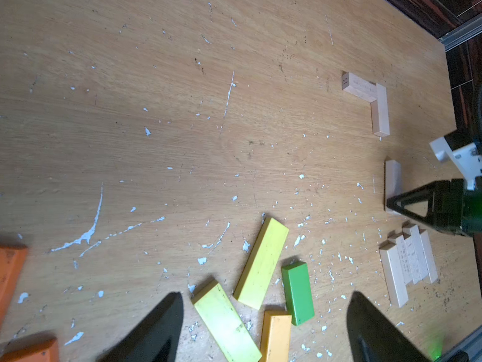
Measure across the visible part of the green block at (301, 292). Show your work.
True size ≈ 3.2 cm
Edge pixels: (285, 295), (310, 291)
Size in the image = sqrt((310 - 285)^2 + (295 - 291)^2) = 25 px
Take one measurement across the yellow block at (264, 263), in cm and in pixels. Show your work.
True size ≈ 3.3 cm
Edge pixels: (249, 257), (275, 268)
Size in the image = sqrt((275 - 249)^2 + (268 - 257)^2) = 28 px
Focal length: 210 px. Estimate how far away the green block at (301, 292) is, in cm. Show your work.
Depth = focal length * true size / size in the image = 210 * 3.2 / 25 = 26.9 cm
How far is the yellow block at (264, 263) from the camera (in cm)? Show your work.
Depth = focal length * true size / size in the image = 210 * 3.3 / 28 = 24.8 cm
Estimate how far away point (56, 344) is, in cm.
15.5
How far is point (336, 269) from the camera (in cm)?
30.2
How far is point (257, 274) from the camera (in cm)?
22.8
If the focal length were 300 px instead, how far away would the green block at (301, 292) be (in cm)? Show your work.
Depth = focal length * true size / size in the image = 300 * 3.2 / 25 = 38.4 cm
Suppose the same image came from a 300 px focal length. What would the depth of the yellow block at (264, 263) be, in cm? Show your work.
Depth = focal length * true size / size in the image = 300 * 3.3 / 28 = 35.4 cm
